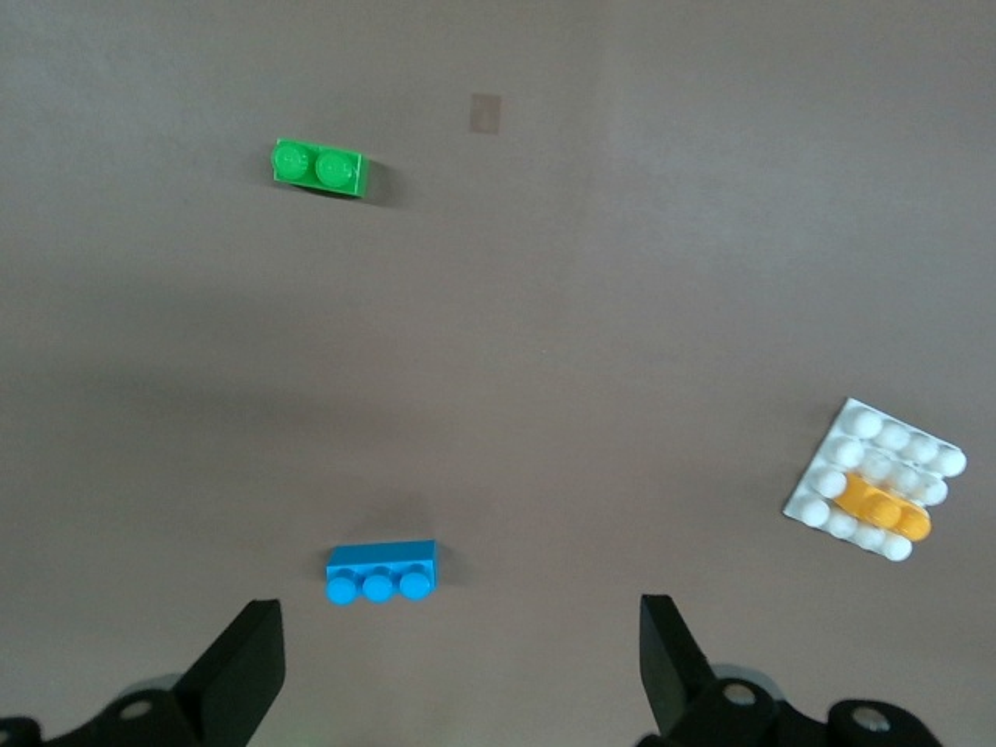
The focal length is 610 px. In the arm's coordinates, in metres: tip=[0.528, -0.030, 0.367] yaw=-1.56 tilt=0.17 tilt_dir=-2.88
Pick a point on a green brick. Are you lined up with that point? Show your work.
Green brick: pixel (302, 164)
Where the gripper would land: (472, 346)
Error right in the image ≈ -0.118 m
Error up in the image ≈ 0.148 m
Image right, in the arm's axes = (cos(yaw), sin(yaw)) = (cos(-1.56), sin(-1.56)) = (0.011, -1.000)
Image up, in the arm's axes = (-sin(yaw), cos(yaw)) = (1.000, 0.011)
Move = error right × image right + error up × image up = -0.118 × (0.011, -1.000) + 0.148 × (1.000, 0.011) = (0.147, 0.120) m
Goal = tip + move = (0.528, -0.030) + (0.147, 0.120) = (0.675, 0.090) m
Distance to move = √(0.147² + 0.120²) = 0.190 m
Lined up (within 0.02 m)? 0.190 ≥ 0.02, so no
